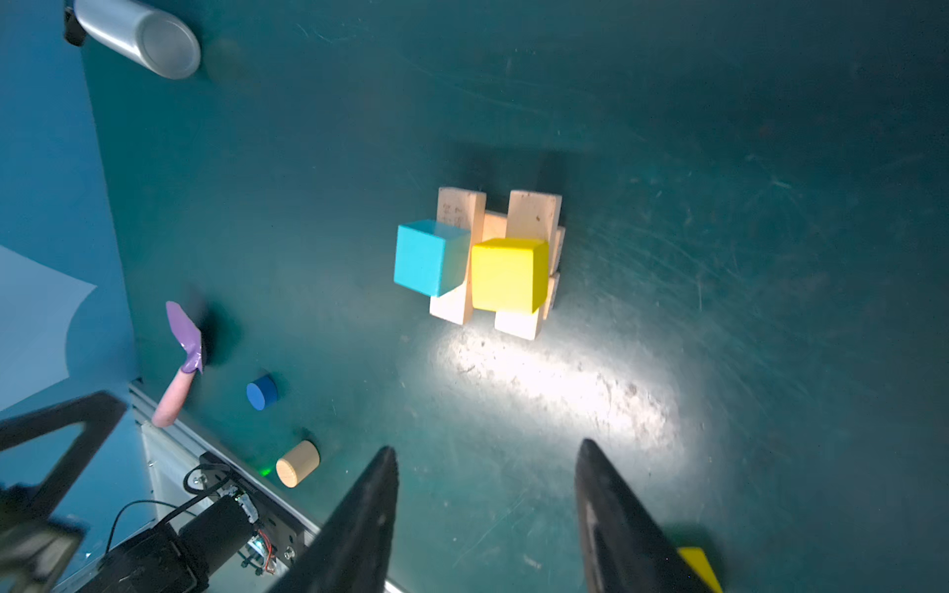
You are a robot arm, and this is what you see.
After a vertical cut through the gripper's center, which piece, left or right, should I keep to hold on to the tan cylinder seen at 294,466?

left

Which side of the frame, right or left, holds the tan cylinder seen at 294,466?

left

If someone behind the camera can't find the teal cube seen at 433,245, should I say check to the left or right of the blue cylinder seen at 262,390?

right

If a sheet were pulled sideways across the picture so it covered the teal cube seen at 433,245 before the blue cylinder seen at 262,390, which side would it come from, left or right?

right

